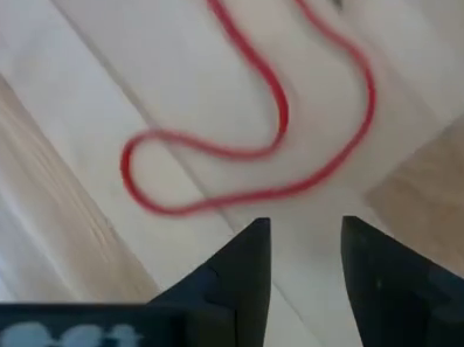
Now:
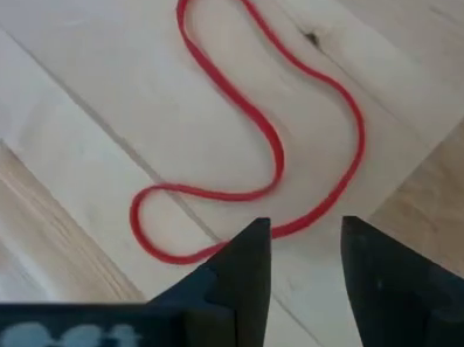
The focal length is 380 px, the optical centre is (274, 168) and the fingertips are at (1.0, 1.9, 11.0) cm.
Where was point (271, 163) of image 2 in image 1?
[275, 122]
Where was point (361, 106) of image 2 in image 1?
[376, 75]
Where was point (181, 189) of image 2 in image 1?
[179, 140]
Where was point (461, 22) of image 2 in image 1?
out of view
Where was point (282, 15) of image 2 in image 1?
out of view
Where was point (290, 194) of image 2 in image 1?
[291, 156]
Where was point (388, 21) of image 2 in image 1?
out of view
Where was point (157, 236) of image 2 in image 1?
[147, 186]
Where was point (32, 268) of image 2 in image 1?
[15, 207]
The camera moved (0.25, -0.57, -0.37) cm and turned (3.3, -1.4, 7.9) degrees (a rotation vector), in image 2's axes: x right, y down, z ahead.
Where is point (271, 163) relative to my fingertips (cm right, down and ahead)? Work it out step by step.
Match in image 1: (275, 122)
Lens distortion: small
Corrected for the turn = (275, 122) rotated by (-3.3, 1.4, -7.9) degrees = (279, 144)
Shift in y = 144 - 163 = -19 px
Pixels from centre = 144 - 168 = -24 px
Depth = (focal length * move down - pixels from centre * move ahead) / shift = (380 * (-0.57) - (-24) * (-0.37)) / (-19) = (-216.6 - 8.88) / (-19) = -225.48 / (-19) = 11.9 cm
Right of the camera = (x - centre x) * depth / focal length = (271 - 274) * 11.9 / 380 = -0.1 cm
Down from the camera = (y - centre y) * depth / focal length = (163 - 168) * 11.9 / 380 = -0.2 cm
Offset = (right, down, depth) - fingertips = (-0.1, -0.2, 11.9) - (1.0, 1.9, 11.0) = (-1.1, -2.1, 0.9) cm
Between the fingers? no
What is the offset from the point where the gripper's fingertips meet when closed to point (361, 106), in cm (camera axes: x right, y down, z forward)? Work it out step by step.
Match in image 1: (376, 75)
Lens distortion: small
Corrected for the turn = (376, 75) rotated by (-3.3, 1.4, -7.9) degrees = (372, 84)
Shift in y = 84 - 106 = -22 px
Pixels from centre = 84 - 168 = -84 px
Depth = (focal length * move down - pixels from centre * move ahead) / shift = (380 * (-0.57) - (-84) * (-0.37)) / (-22) = (-216.6 - 31.08) / (-22) = -247.68 / (-22) = 11.3 cm
Right of the camera = (x - centre x) * depth / focal length = (361 - 274) * 11.3 / 380 = 2.6 cm
Down from the camera = (y - centre y) * depth / focal length = (106 - 168) * 11.3 / 380 = -1.8 cm
Offset = (right, down, depth) - fingertips = (2.6, -1.8, 11.3) - (1.0, 1.9, 11.0) = (1.6, -3.7, 0.3) cm
Between the fingers? no
